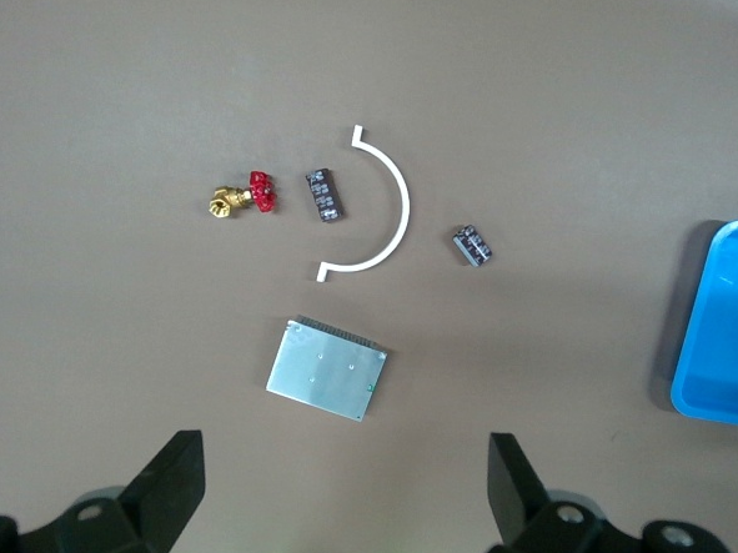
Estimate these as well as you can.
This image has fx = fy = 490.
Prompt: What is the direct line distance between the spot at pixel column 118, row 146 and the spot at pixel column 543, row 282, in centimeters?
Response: 57.2

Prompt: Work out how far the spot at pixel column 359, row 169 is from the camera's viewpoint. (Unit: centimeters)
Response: 61.1

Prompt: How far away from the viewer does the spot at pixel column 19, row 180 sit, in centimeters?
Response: 61.5

